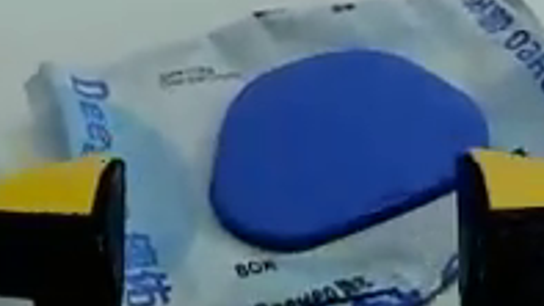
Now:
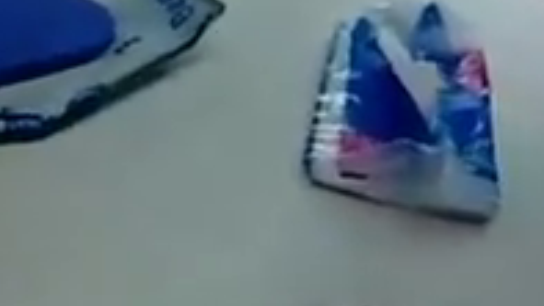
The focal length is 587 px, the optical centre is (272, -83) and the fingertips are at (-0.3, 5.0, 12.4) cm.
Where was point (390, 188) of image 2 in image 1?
out of view
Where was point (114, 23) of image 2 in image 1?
[485, 125]
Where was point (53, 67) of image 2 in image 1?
[411, 204]
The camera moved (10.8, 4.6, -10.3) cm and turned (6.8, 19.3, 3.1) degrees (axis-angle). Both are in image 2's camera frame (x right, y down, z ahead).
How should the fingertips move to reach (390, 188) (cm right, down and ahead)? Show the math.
In image 1: out of view, so can't triangulate
Depth ≈ 26.1 cm
Right of the camera ≈ 5.8 cm
Down from the camera ≈ 13.3 cm
From the fingertips = (right, down, depth) - fingertips = (5.8, 13.3, 26.1) - (-0.3, 5.0, 12.4) = (6.1, 8.3, 13.7) cm
Would closing now pinch that exact spot? no
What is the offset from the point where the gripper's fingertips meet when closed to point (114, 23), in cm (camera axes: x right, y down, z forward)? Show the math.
In image 1: (485, 125)
Lens distortion: too large to triangulate
Depth ≈ 32.5 cm
Right of the camera ≈ -9.1 cm
Down from the camera ≈ 6.1 cm
From the fingertips = (right, down, depth) - fingertips = (-9.1, 6.1, 32.5) - (-0.3, 5.0, 12.4) = (-8.8, 1.1, 20.1) cm
Would closing now pinch that exact spot? no
